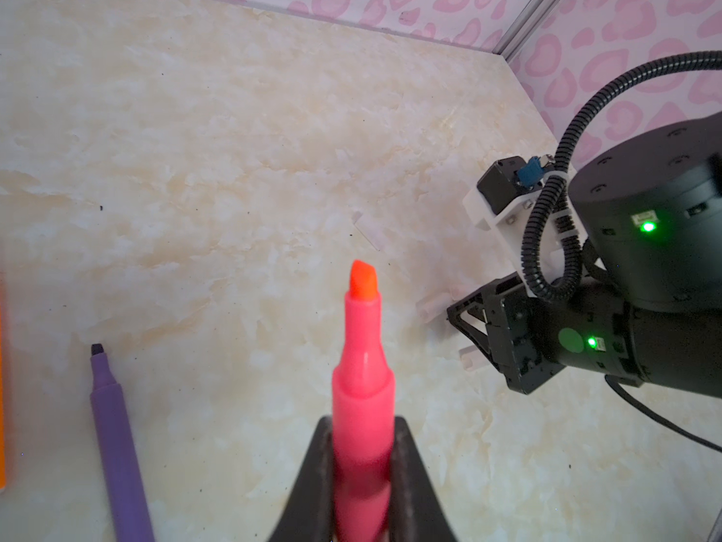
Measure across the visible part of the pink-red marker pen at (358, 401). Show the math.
Real size ~ 1.3 cm
Edges: (332, 401), (394, 401)
Size in pixels = 394 - 332 = 62 px
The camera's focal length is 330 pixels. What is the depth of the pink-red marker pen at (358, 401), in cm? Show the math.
Depth = focal length * real size / size in pixels = 330 * 1.3 / 62 = 6.9 cm
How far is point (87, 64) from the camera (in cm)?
28.5
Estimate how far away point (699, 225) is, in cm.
12.7
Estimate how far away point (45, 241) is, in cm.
21.9
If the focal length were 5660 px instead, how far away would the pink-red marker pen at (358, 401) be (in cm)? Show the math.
Depth = focal length * real size / size in pixels = 5660 * 1.3 / 62 = 118.7 cm
